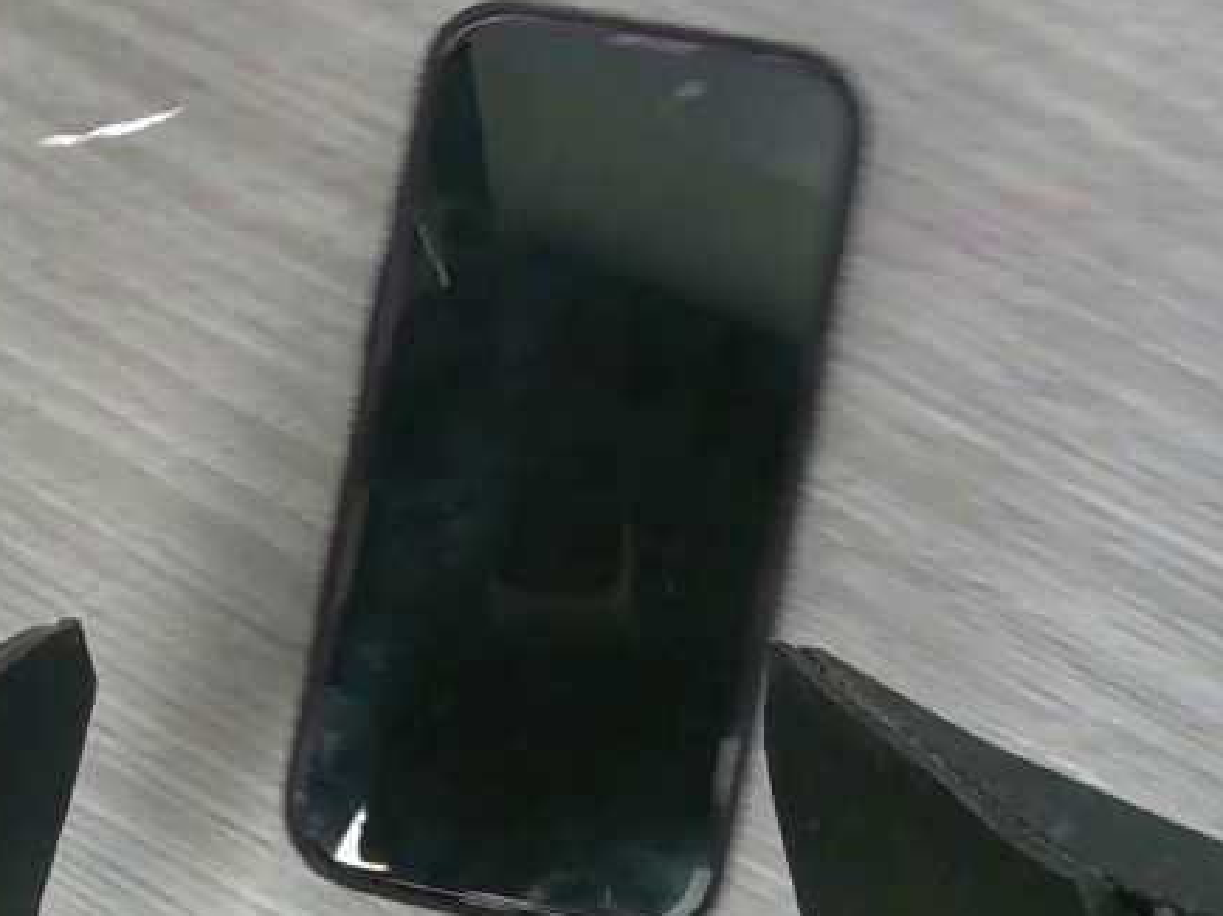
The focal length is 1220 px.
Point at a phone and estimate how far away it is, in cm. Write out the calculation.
Position in the image: (632, 164)
Endpoints: (353, 429), (793, 511)
Apparent size = √((793 - 353)² + (511 - 429)²) = 448 px
Physical size ≈ 7.5 cm
Distance = focal length · physical size / apparent size = 1220 · 7.5 / 448 = 20.4 cm
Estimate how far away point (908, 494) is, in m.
0.21
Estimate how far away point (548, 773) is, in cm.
20.4
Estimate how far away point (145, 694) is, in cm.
21.8
